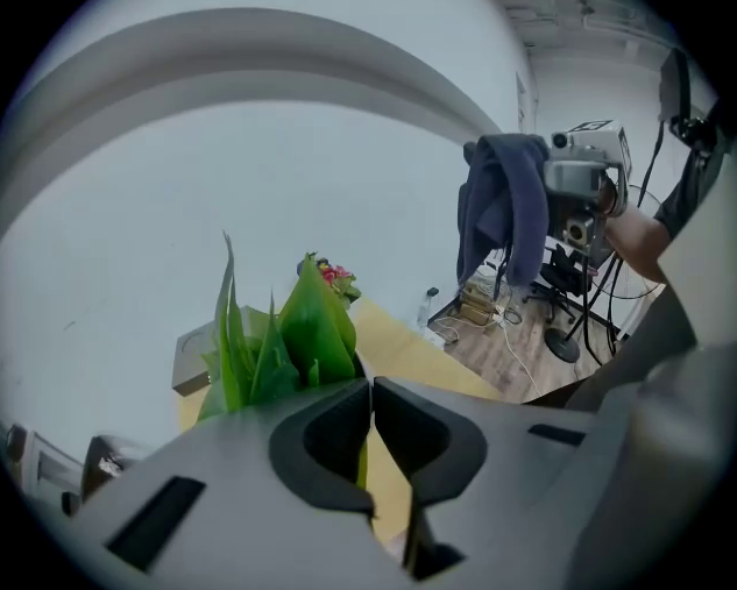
Input: Of the spot at pixel (408, 236) and the spot at pixel (243, 240), which lies nearer to the camera?
Output: The spot at pixel (243, 240)
Input: Tell me how far into the scene the spot at pixel (377, 190) sits, measured from the camera.
Output: Approximately 0.592 m
Input: how much deeper in the frame is the spot at pixel (365, 155) than the spot at pixel (263, 208)
Output: Approximately 0.097 m
Input: Tell me if the spot at pixel (460, 390) is beyond 0.77 m from the camera. True or false?
Output: False
Input: Let me know the depth of the spot at pixel (450, 143).
Output: Approximately 0.689 m
Input: Not the pixel distance, the real one: how far is the spot at pixel (377, 190) from the spot at pixel (263, 208)?
Output: Approximately 0.401 m
